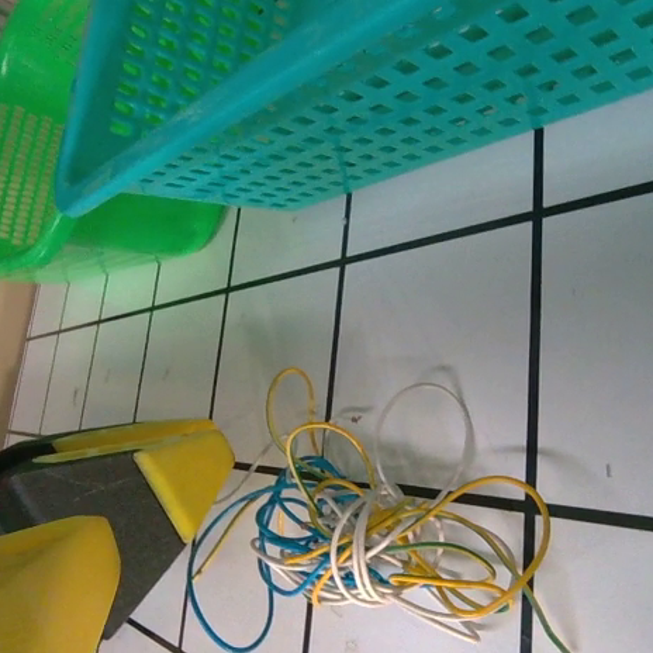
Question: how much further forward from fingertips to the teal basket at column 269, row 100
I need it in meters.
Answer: 0.082m.

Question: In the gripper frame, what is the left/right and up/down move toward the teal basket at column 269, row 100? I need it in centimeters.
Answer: Left by 2.8cm; up by 6.4cm.

